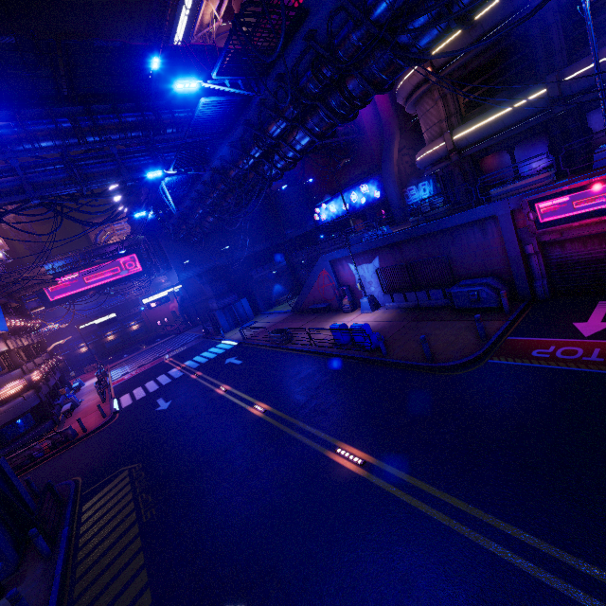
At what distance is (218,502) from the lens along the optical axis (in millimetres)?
9422

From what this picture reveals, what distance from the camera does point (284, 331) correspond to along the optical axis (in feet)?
69.6

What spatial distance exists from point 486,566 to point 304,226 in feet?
127

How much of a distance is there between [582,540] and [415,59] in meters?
13.0

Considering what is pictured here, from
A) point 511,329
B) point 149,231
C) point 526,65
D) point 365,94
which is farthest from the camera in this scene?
point 149,231

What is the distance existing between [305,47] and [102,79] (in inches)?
565

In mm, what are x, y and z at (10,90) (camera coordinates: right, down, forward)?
(-15207, -11066, 15773)

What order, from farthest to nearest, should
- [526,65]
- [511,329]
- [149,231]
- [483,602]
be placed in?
[149,231] → [526,65] → [511,329] → [483,602]

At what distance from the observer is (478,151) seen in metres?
18.3

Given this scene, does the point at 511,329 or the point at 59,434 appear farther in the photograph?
the point at 59,434

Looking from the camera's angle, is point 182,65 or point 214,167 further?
point 182,65

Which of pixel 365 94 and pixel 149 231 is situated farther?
pixel 149 231

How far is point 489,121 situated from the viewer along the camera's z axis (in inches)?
651

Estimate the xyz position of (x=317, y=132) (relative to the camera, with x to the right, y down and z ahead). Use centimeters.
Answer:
(67, -775, 1374)

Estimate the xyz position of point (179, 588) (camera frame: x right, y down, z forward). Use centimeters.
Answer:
(-293, 677, 719)

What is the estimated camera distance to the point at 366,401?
1152 cm

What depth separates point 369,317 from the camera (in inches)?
790

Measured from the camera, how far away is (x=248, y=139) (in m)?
16.0

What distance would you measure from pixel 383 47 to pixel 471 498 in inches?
501

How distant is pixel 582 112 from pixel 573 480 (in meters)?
17.3

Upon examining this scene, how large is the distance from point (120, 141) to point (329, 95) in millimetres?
14700

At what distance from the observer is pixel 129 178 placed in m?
19.4

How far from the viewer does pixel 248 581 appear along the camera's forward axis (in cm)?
670
